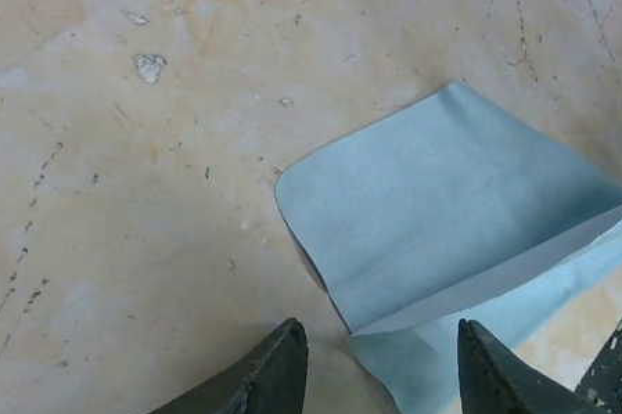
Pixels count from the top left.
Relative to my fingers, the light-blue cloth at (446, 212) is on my right.
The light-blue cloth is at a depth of 18 centimetres.
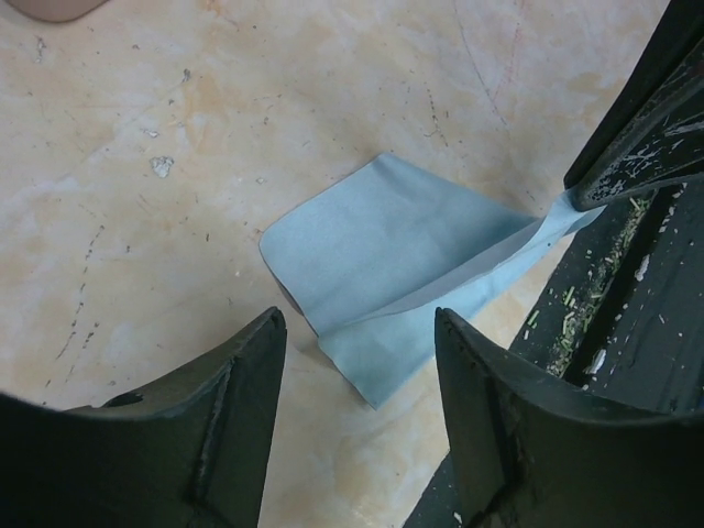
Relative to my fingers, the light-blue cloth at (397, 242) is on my right.
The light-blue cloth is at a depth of 19 centimetres.
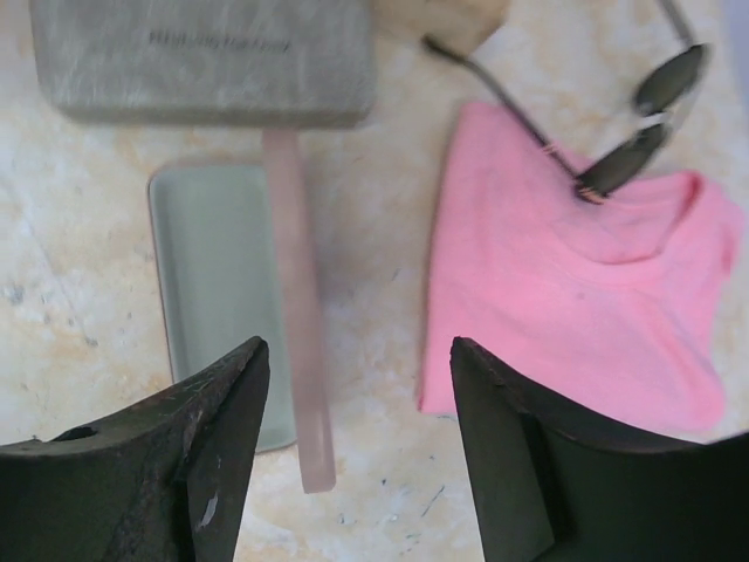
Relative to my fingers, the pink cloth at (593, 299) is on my right.
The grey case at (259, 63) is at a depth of 23 centimetres.
